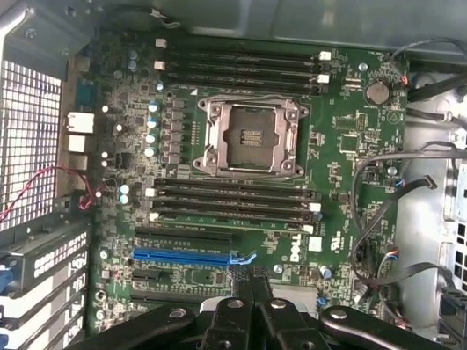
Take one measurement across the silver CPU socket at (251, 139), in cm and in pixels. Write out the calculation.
Physical size: about 7.4 cm
Endpoints: (251, 98), (251, 176)
Apparent size = 176 - 98 = 78 px
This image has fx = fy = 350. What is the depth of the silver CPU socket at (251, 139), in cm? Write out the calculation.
Distance = focal length * physical size / apparent size = 350 * 7.4 / 78 = 33.2 cm
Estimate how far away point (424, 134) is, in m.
0.344
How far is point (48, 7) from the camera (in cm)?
21.8
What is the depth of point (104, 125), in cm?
33.1
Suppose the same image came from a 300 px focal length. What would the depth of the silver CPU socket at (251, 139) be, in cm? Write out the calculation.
Distance = focal length * physical size / apparent size = 300 * 7.4 / 78 = 28.5 cm
